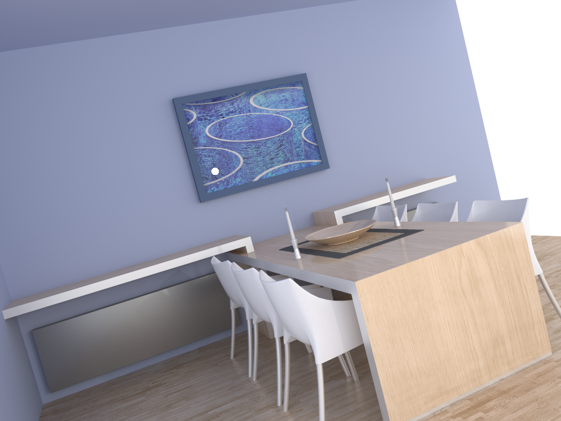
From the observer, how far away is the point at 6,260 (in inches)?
154

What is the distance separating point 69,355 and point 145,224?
117cm

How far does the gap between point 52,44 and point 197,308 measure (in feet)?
7.91

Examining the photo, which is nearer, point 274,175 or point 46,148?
point 46,148

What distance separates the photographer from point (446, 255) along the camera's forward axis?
2.47 metres

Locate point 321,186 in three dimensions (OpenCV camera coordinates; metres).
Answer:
(0.38, -0.23, 4.82)

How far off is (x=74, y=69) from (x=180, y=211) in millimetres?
1414

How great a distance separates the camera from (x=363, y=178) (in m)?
4.97

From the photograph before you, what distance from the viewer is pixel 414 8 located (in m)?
5.21

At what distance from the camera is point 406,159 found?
5144 millimetres

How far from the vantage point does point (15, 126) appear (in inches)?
155

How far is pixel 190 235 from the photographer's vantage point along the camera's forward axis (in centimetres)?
438

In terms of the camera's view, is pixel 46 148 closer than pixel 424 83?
Yes

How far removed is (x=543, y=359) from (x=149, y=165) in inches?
124

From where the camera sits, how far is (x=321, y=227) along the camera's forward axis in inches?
177

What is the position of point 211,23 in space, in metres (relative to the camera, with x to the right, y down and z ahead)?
(-0.61, -1.63, 4.48)

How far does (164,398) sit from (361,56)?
3.53 m

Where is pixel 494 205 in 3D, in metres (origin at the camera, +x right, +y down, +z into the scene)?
(1.32, -0.03, 3.17)

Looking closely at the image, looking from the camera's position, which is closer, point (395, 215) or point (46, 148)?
point (395, 215)

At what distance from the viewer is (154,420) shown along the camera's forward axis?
315 centimetres

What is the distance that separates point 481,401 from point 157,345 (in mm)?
2650

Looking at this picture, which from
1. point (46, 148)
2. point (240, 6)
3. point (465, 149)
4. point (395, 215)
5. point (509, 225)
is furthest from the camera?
point (465, 149)

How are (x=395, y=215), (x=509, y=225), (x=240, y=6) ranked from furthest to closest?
(x=240, y=6) → (x=395, y=215) → (x=509, y=225)
